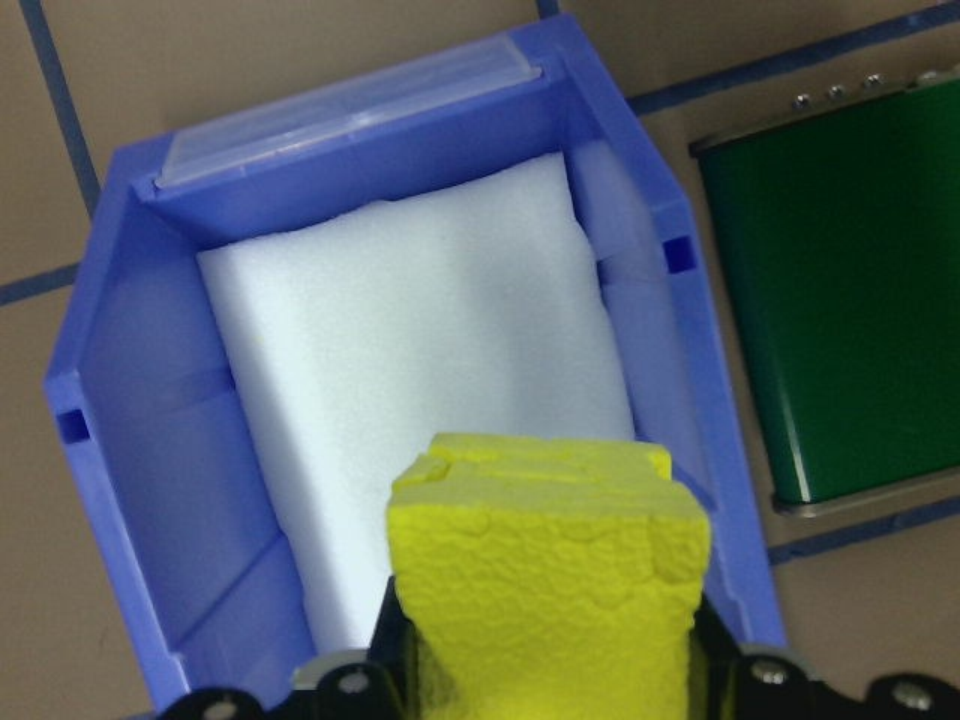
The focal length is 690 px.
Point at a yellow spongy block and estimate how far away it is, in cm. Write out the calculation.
Location: (548, 555)
Edge pixels: (396, 577), (701, 577)
Apparent size = 701 - 396 = 305 px
Real size: about 5.5 cm
Depth = focal length * real size / apparent size = 690 * 5.5 / 305 = 12.4 cm
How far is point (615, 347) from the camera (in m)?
0.318
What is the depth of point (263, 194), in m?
0.292
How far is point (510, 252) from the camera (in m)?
0.313
